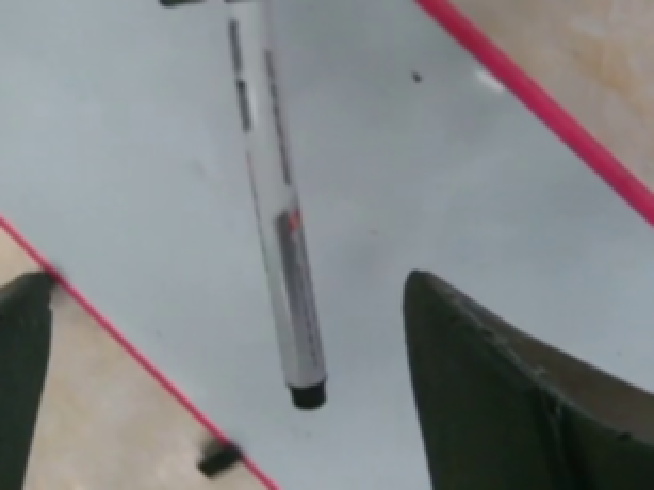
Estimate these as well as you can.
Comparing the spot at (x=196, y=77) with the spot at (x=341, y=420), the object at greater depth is the spot at (x=341, y=420).
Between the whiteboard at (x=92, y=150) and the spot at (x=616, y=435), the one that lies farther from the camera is the whiteboard at (x=92, y=150).
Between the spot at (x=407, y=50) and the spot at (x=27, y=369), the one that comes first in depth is the spot at (x=27, y=369).
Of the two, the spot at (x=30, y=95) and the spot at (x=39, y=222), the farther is the spot at (x=39, y=222).
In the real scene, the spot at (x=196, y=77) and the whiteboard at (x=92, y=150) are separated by 0.082 m, point to point.
